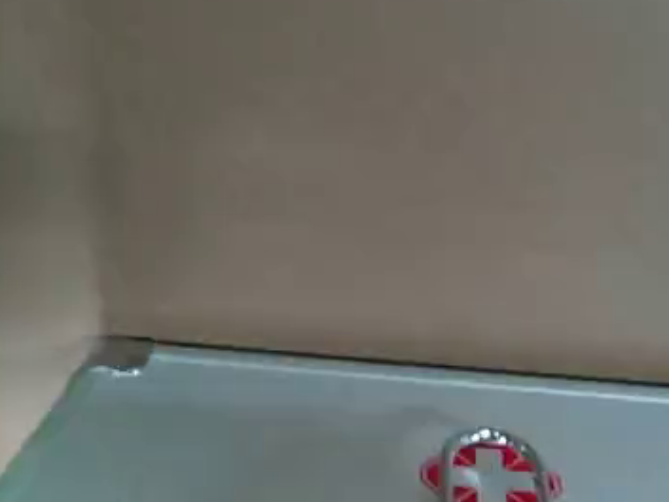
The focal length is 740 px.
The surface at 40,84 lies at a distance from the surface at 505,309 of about 14.8 centimetres.
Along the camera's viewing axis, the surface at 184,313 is 23.9 centimetres out.
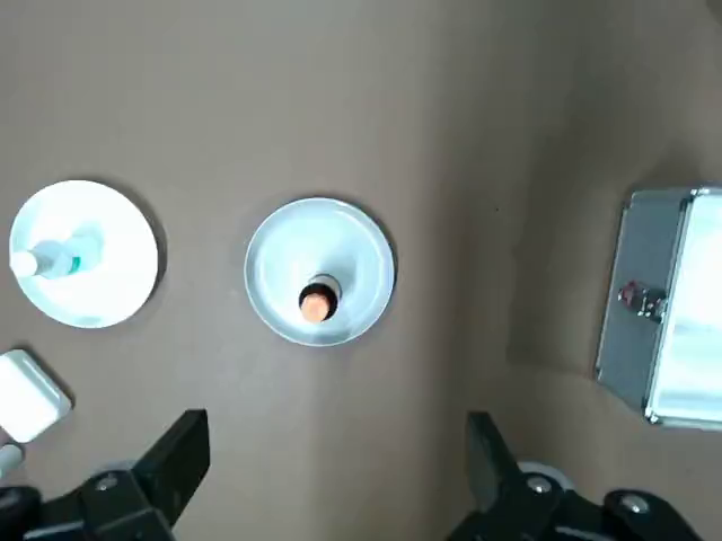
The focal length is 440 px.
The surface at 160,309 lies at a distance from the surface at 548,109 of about 54.9 centimetres.
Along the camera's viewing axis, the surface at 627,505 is 8.8 centimetres out.
